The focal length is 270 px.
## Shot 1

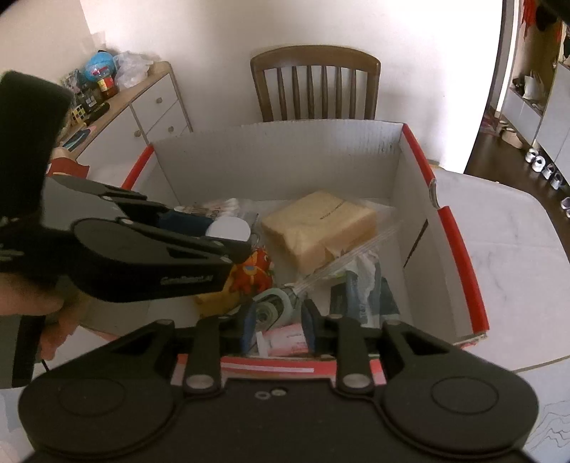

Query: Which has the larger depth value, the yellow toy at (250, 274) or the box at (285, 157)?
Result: The box
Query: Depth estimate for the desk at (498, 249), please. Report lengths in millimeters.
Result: 238 mm
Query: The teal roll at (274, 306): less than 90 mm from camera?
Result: No
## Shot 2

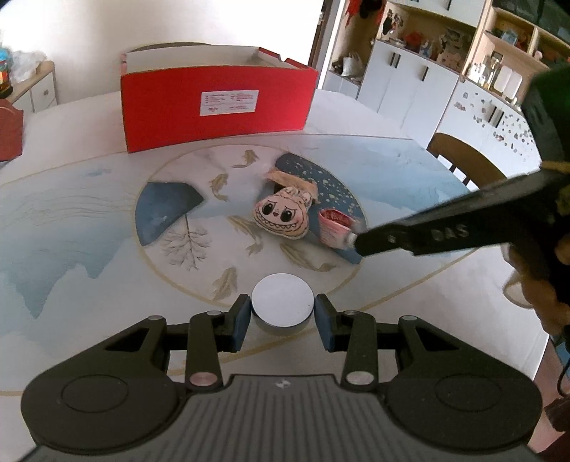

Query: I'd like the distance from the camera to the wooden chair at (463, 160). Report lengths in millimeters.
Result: 566 mm
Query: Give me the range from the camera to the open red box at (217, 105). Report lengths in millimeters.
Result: 305 mm
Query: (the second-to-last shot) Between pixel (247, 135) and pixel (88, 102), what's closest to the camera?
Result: Pixel (247, 135)
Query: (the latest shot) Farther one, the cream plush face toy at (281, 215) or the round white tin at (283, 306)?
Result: The cream plush face toy
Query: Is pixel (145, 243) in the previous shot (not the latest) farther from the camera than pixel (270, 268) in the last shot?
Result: No
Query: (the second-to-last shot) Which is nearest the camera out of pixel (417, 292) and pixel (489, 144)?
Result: Pixel (417, 292)
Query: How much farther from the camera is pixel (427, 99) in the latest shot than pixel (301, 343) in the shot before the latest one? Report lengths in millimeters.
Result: 1535 mm
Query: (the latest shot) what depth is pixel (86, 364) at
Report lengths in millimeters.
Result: 54 mm
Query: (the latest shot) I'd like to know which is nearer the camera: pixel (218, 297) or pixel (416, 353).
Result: Pixel (416, 353)
